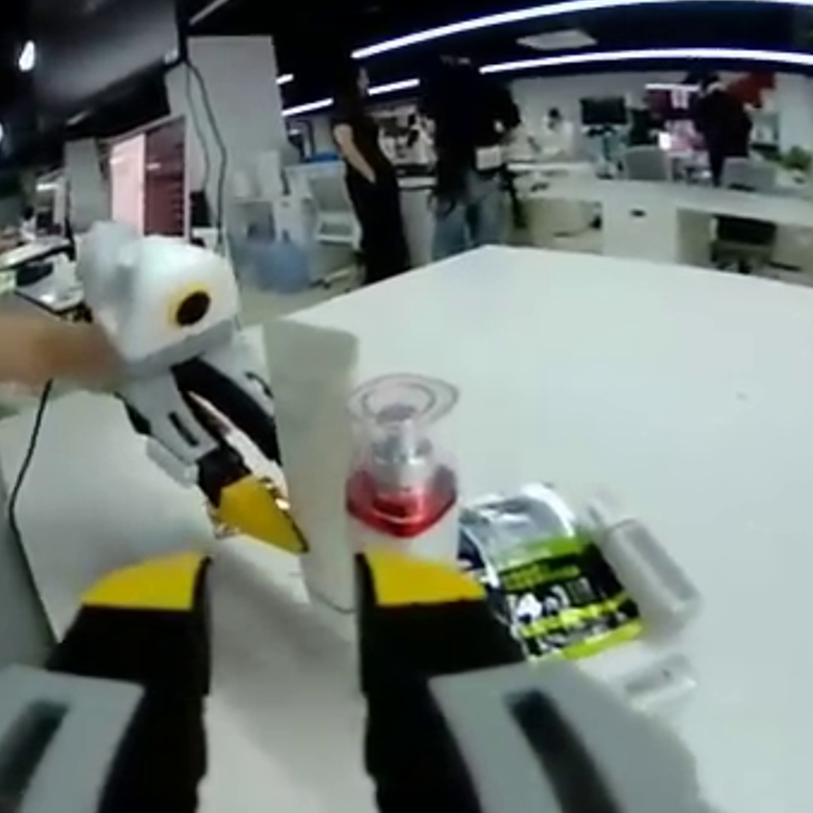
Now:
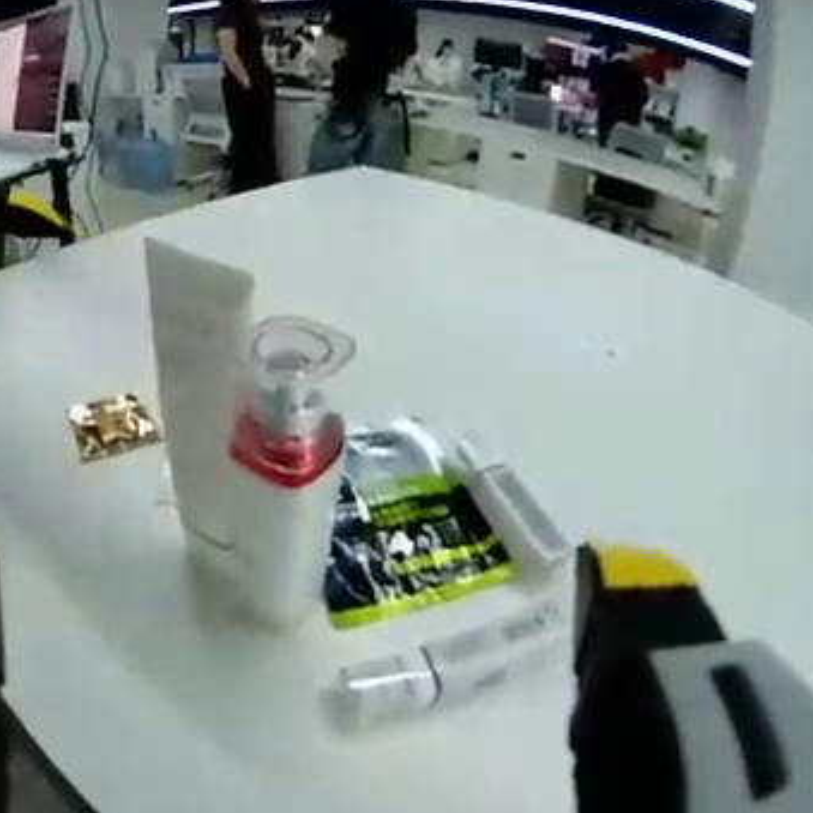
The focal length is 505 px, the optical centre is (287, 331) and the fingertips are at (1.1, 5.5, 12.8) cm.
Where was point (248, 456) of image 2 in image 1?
[362, 510]
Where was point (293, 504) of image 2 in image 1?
[410, 555]
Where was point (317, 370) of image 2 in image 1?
[422, 417]
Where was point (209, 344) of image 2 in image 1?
[323, 403]
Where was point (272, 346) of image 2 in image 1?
[381, 401]
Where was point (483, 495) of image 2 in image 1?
[613, 552]
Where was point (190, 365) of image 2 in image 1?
[308, 427]
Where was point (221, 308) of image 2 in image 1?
[332, 368]
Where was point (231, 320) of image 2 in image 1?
[341, 378]
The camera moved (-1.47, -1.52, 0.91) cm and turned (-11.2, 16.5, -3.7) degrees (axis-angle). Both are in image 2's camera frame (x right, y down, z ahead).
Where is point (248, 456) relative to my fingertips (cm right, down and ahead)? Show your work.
In image 1: (362, 510)
Lens distortion: too large to triangulate
Depth by eye ~ 18.1 cm
Right of the camera = (x - centre x) * depth / focal length = (248 - 287) * 18.1 / 505 = -1.4 cm
Down from the camera = (y - centre y) * depth / focal length = (456 - 331) * 18.1 / 505 = 4.5 cm
From the fingertips = (right, down, depth) - fingertips = (-1.4, 4.5, 18.1) - (1.1, 5.5, 12.8) = (-2.5, -1.0, 5.3) cm
Between the fingers? no
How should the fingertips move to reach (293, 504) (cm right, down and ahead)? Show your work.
In image 1: (410, 555)
Lens distortion: too large to triangulate
Depth by eye ~ 18.2 cm
Right of the camera ~ 0.2 cm
Down from the camera ~ 6.5 cm
From the fingertips = (right, down, depth) - fingertips = (0.2, 6.5, 18.2) - (1.1, 5.5, 12.8) = (-0.9, 1.0, 5.4) cm
Between the fingers? no
